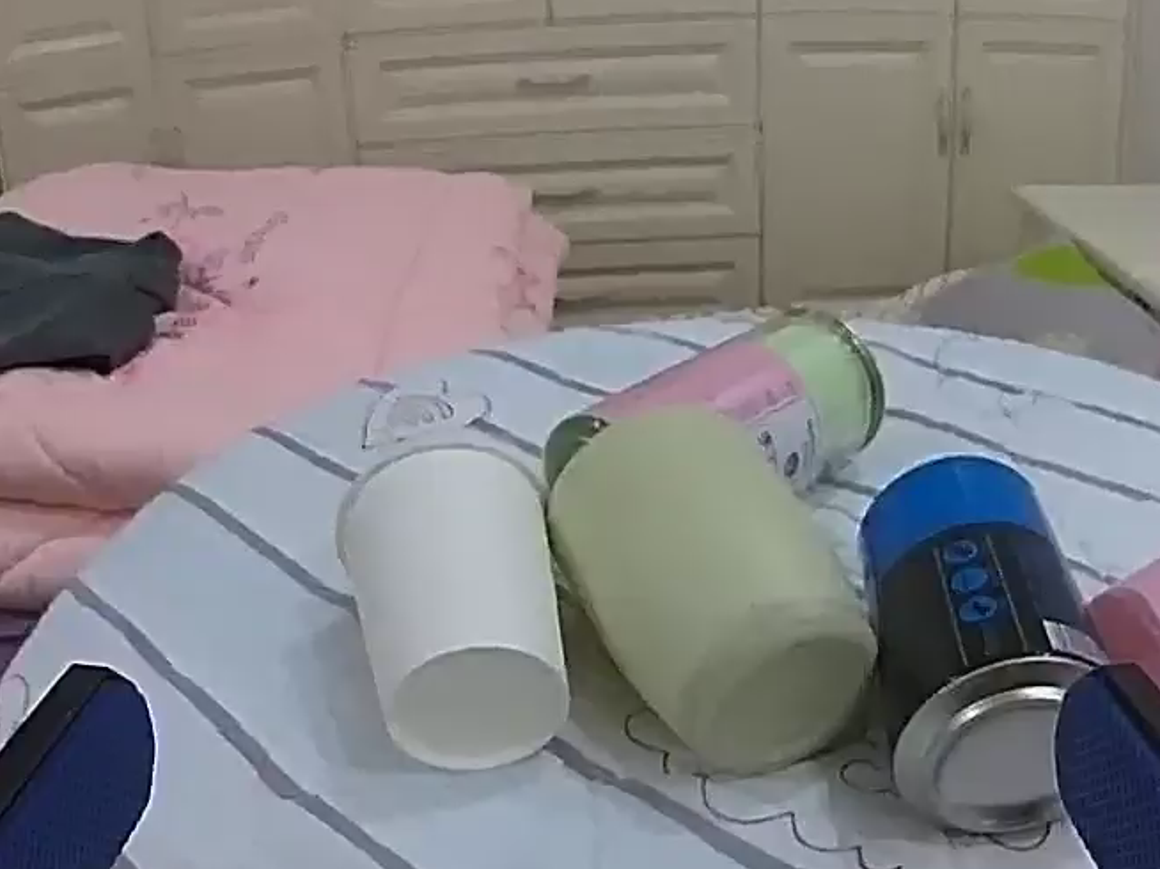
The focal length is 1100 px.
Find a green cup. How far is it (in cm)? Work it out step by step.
Pixel: (705, 570)
Endpoints: (609, 649), (819, 526)
Size in the image = √((819 - 609)² + (649 - 526)²) = 243 px
Physical size ≈ 7.1 cm
Distance from the camera = focal length · physical size / size in the image = 1100 · 7.1 / 243 = 32.1 cm
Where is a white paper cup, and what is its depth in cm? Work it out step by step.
Pixel: (438, 531)
Endpoints: (360, 620), (554, 587)
Size in the image = √((554 - 360)² + (620 - 587)²) = 197 px
Physical size ≈ 5.8 cm
Distance from the camera = focal length · physical size / size in the image = 1100 · 5.8 / 197 = 32.4 cm
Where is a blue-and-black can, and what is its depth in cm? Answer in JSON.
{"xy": [971, 586], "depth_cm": 28.2}
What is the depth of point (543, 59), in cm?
205.0
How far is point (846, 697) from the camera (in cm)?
29.6
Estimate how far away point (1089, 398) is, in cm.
50.5
